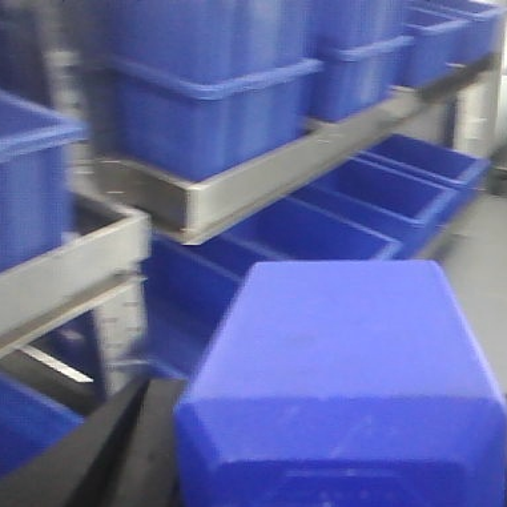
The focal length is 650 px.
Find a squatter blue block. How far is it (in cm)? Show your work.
Position in the image: (343, 413)
Edge pixels: (178, 449), (505, 449)
Span in the image = 505 - 178 = 327 px
Physical span ~ 4.2 cm
Distance = focal length * physical span / span in the image = 650 * 4.2 / 327 = 8.3 cm
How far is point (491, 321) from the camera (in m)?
2.182
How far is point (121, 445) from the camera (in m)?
0.097
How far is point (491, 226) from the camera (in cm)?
293.3
